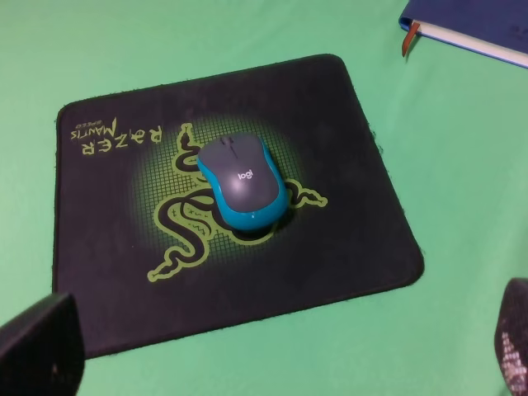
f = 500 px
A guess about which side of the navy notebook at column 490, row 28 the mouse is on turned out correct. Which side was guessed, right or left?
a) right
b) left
b
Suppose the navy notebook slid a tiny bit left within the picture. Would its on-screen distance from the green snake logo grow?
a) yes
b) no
b
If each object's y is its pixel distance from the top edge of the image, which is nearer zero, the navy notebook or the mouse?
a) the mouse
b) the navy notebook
b
